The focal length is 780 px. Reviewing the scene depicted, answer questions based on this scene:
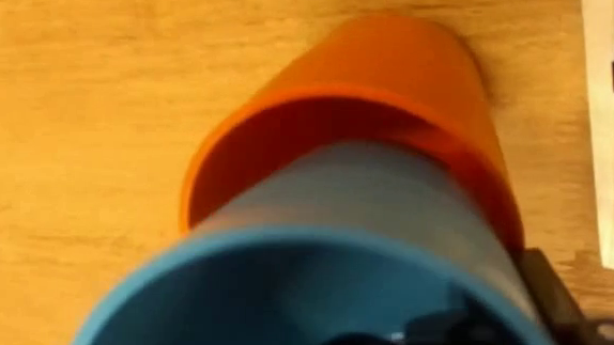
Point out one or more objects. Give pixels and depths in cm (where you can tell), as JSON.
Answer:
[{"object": "orange cup", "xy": [409, 58], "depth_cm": 18.0}, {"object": "blue cup", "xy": [280, 299]}]

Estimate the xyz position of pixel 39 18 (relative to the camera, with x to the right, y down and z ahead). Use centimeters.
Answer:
(-9.2, -5.3, 28.5)

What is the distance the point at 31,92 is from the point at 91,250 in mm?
66

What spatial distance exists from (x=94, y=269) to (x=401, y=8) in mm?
172

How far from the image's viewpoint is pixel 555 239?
24.6 centimetres

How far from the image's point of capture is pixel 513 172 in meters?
0.24

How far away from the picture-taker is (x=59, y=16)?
0.28m

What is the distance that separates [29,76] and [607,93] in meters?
0.20

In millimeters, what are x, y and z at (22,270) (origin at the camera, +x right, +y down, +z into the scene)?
(-120, 42, 342)

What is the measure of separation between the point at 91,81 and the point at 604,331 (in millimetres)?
213

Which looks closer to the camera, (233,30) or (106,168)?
(233,30)

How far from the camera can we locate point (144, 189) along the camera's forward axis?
0.30 m

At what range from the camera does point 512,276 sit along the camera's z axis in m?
0.13

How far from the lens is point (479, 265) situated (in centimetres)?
11.5

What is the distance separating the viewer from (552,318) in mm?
134

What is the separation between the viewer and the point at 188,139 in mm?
282

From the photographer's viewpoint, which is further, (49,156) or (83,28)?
(49,156)

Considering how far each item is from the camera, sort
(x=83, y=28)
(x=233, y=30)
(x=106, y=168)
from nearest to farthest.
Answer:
1. (x=233, y=30)
2. (x=83, y=28)
3. (x=106, y=168)
